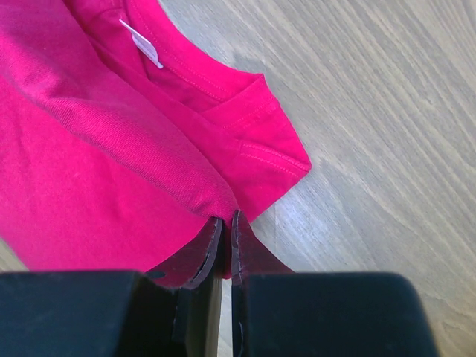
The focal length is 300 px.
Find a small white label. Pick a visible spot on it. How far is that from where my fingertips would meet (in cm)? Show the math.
Where the fingertips would meet: at (229, 218), depth ≈ 14.9 cm
Small white label: at (143, 44), depth ≈ 21.5 cm
Ahead = object depth − fingertip depth = 21.5 − 14.9 = 6.6 cm
Right of the fingertips ≈ -6.6 cm
Down from the fingertips ≈ -12.0 cm
Total distance = √(ahead² + right² + down²) = √(6.6² + (-6.6)² + (-12.0)²) = 15.2 cm
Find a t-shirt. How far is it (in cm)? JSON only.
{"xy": [136, 139], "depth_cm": 14.1}
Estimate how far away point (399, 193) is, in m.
0.237
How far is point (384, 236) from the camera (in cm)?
24.0
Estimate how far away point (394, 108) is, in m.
0.232
